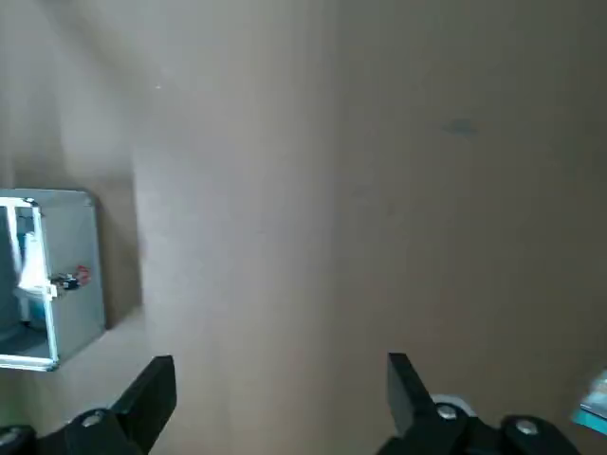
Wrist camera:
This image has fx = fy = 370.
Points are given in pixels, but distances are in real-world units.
how far between point column 386, row 49 and point column 131, row 105
=> Approximately 38.1 centimetres.
What's the range from the camera to point column 217, row 239?
=> About 57.8 centimetres from the camera.
Please report the distance between the lens and point column 533, row 201.
=> Roughly 51.3 centimetres.
Where along the depth axis is point column 425, row 282, counting from the camera?
=> Point column 425, row 282 sits about 55.3 centimetres away.
What distance is point column 386, row 49 from the camera at?
=> Looks like 49.5 centimetres.
Along the viewing direction, how far away is point column 215, row 152?
=> Roughly 55.0 centimetres from the viewpoint.
From where this photo was taken, how far away is point column 131, row 105?
=> About 55.1 centimetres.
